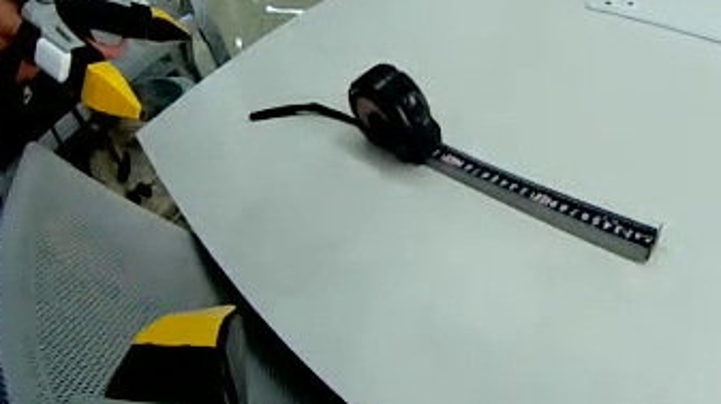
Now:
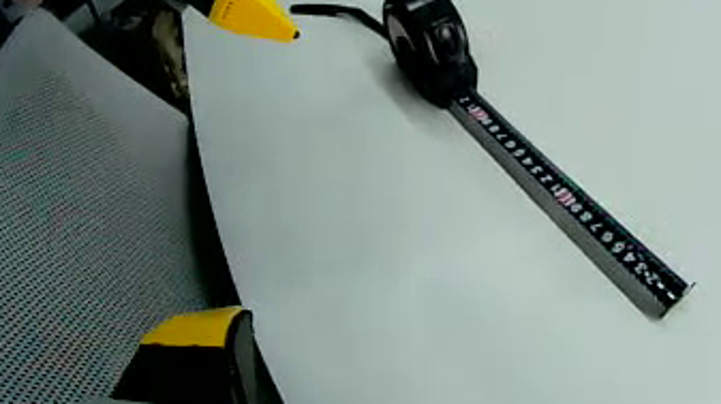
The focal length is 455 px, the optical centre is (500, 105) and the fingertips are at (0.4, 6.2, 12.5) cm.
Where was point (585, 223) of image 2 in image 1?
[565, 212]
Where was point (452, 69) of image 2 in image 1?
[421, 130]
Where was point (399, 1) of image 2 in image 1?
[364, 84]
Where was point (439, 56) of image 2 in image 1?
[410, 121]
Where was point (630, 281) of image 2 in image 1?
[614, 241]
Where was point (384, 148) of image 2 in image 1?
[376, 207]
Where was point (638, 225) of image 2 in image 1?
[602, 200]
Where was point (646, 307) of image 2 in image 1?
[633, 256]
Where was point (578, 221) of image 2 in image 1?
[559, 212]
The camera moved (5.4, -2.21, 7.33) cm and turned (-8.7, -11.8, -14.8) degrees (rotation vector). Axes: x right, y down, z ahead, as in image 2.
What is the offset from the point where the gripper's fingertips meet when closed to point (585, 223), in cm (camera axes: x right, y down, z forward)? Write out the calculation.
Match in image 1: (565, 212)
Lens distortion: small
Corrected for the turn = (565, 212) rotated by (8.7, 11.8, 14.8) degrees = (639, 170)
Shift in x = 639 − 585 = 54 px
Pixels from centre = 639 − 500 = 139 px
Depth = (focal length × move right − pixels from centre × move ahead) / shift = (455 × 5.4 − 139 × 7.33) / 54 = (2457 − 1018.87) / 54 = 1438.13 / 54 = 26.6 cm
Right of the camera ≈ 5.2 cm
Down from the camera ≈ 7.2 cm
Offset = (right, down, depth) − fingertips = (5.2, 7.2, 26.6) − (0.4, 6.2, 12.5) = (4.8, 1.0, 14.1) cm
Between the fingers? no
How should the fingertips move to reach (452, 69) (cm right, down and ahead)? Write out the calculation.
Match in image 1: (421, 130)
Lens distortion: small
Corrected for the turn = (421, 130) rotated by (8.7, 11.8, 14.8) degrees = (520, 53)
Shift in x = 520 − 452 = 68 px
Pixels from centre = 520 − 500 = 20 px
Depth = (focal length × move right − pixels from centre × move ahead) / shift = (455 × 5.4 − 20 × 7.33) / 68 = (2457 − 146.6) / 68 = 2310.4 / 68 = 34.0 cm
Right of the camera = (x − centre x) × depth / focal length = (452 − 500) × 34.0 / 455 = -3.6 cm
Down from the camera = (y − centre y) × depth / focal length = (69 − 105) × 34.0 / 455 = -2.7 cm
Offset = (right, down, depth) − fingertips = (-3.6, -2.7, 34.0) − (0.4, 6.2, 12.5) = (-4.0, -8.9, 21.5) cm
Between the fingers? no
